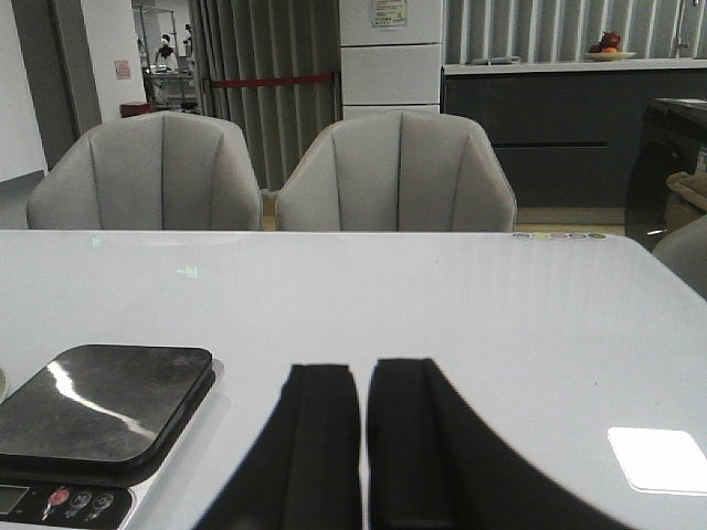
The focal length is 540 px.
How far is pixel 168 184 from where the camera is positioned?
123.2 cm

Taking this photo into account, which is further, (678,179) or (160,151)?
(678,179)

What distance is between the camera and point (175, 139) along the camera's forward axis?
1224 mm

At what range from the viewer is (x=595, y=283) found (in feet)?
2.221

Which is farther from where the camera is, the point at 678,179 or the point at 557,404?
the point at 678,179

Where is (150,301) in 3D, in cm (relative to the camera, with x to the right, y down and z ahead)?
(-24.2, 6.1, 66.3)

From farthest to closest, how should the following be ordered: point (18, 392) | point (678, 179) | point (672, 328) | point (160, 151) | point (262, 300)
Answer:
point (678, 179), point (160, 151), point (262, 300), point (672, 328), point (18, 392)

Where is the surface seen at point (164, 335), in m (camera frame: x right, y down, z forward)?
(-0.198, 0.089, 0.582)

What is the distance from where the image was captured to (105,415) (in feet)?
1.276

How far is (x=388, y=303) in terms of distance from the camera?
64.0 centimetres

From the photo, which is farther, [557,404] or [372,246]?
[372,246]

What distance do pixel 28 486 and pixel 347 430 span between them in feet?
1.114

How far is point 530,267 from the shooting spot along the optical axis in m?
0.729

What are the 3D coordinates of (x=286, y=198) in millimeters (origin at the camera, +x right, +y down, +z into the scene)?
(-131, -111, 1115)

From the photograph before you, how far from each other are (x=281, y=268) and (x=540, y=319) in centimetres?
34.6

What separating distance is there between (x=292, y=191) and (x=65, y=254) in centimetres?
44.2

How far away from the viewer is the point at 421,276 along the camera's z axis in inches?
28.05

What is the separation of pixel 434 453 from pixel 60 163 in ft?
4.167

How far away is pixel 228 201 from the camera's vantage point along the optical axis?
114.0 cm

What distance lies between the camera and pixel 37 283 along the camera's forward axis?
73.2 cm

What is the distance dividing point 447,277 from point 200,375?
0.372 m

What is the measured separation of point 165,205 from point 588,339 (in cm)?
97.5

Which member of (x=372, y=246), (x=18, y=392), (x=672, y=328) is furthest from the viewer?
(x=372, y=246)
